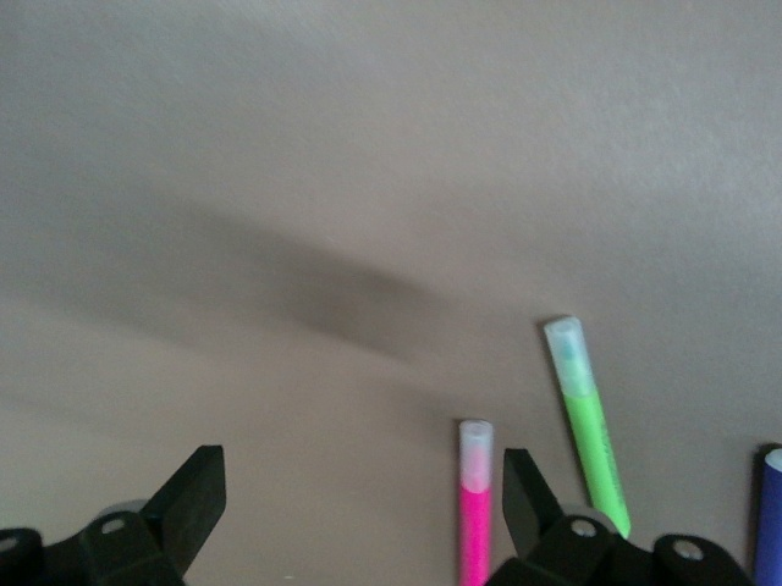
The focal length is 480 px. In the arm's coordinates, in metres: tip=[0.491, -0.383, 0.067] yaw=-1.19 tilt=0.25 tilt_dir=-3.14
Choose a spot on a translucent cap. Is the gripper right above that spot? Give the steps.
Translucent cap: pixel (477, 434)
Going straight down, the gripper lands at: (387, 376)
Error right in the image ≈ 0.045 m
Error up in the image ≈ -0.031 m
Image right, in the arm's axes = (cos(yaw), sin(yaw)) = (cos(-1.19), sin(-1.19)) = (0.372, -0.928)
Image up, in the arm's axes = (-sin(yaw), cos(yaw)) = (0.928, 0.372)
Move = error right · image right + error up · image up = 0.045 · (0.372, -0.928) + (-0.031) · (0.928, 0.372) = (-0.012, -0.053) m
Target = tip + move = (0.491, -0.383) + (-0.012, -0.053) = (0.479, -0.436) m
Length of the move = √((-0.012)² + (-0.053)²) = 0.054 m
Lined up (within 0.02 m)? 0.054 ≥ 0.02, so no
